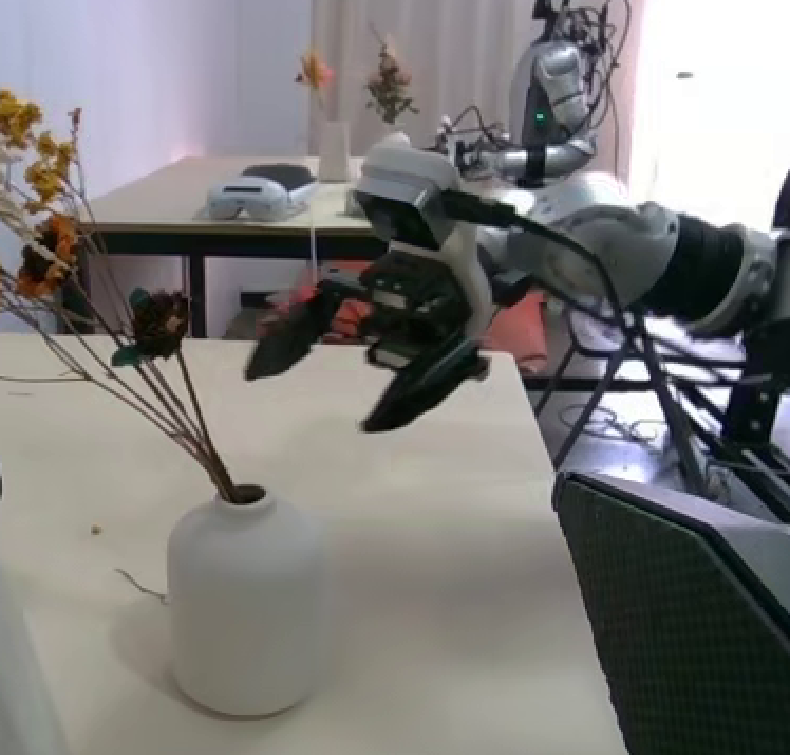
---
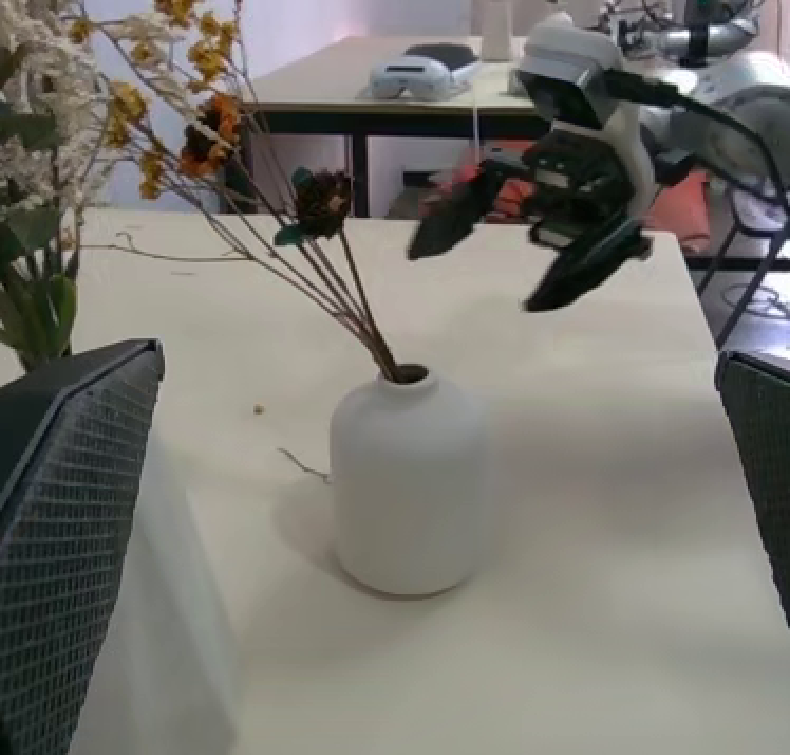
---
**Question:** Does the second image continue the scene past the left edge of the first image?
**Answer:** yes

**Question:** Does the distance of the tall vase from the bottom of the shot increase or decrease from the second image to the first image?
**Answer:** decrease

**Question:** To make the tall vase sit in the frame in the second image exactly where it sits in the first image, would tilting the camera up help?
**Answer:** yes

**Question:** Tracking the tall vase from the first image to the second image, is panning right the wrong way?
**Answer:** no

